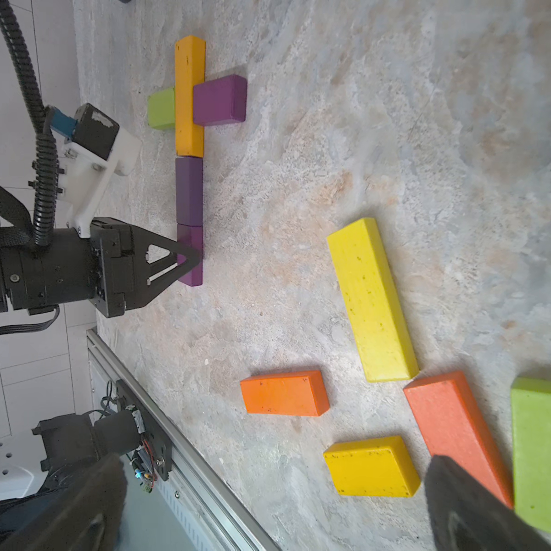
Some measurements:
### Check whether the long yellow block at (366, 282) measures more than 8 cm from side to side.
no

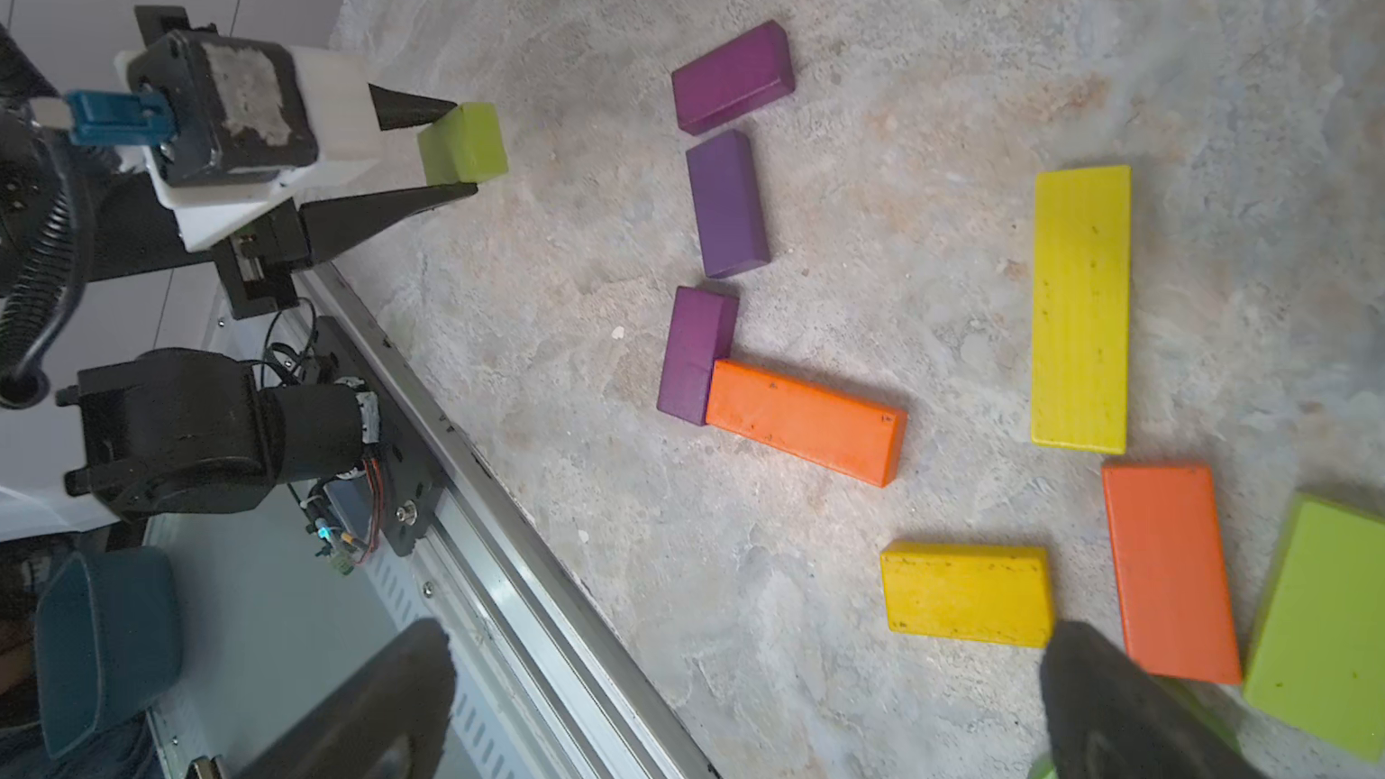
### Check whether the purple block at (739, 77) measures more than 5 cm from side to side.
no

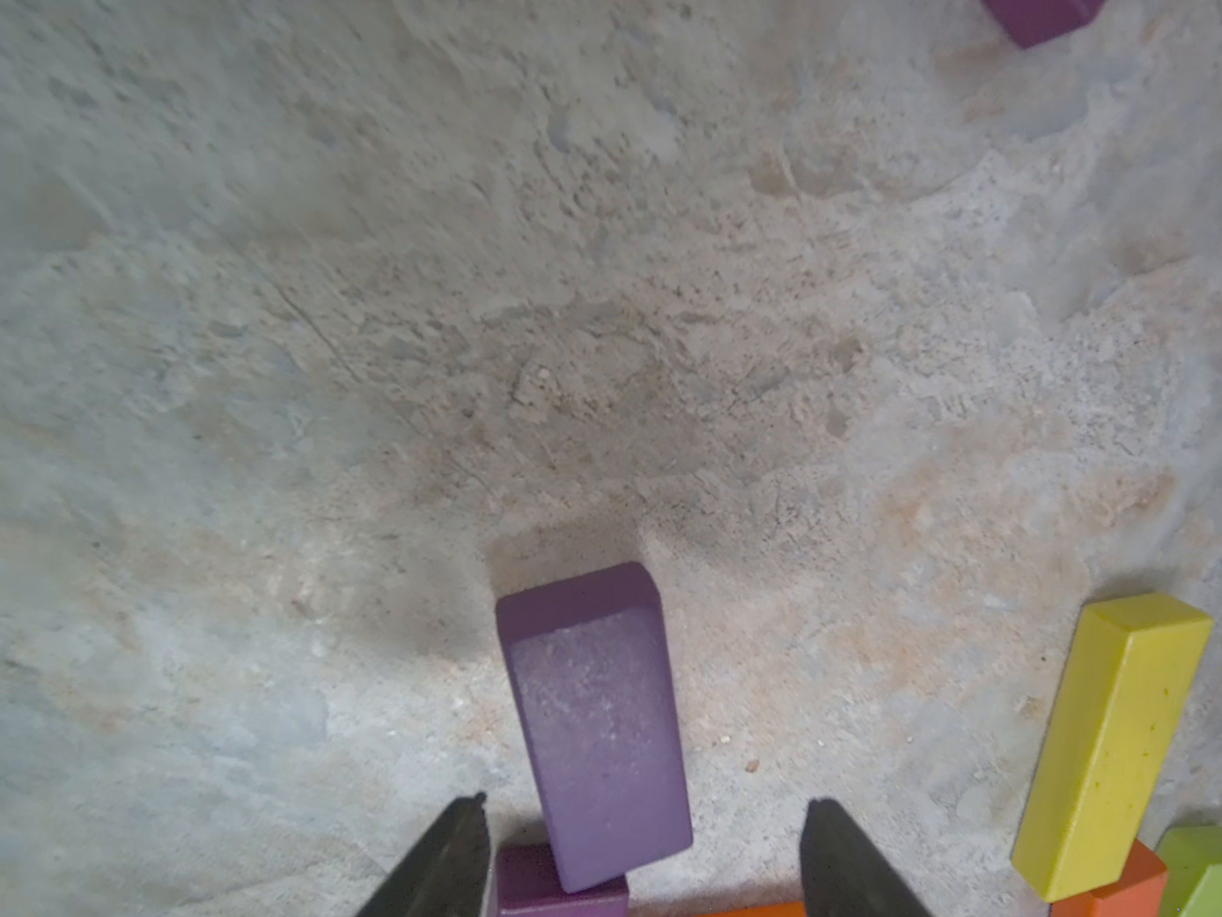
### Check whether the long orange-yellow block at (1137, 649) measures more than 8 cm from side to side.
no

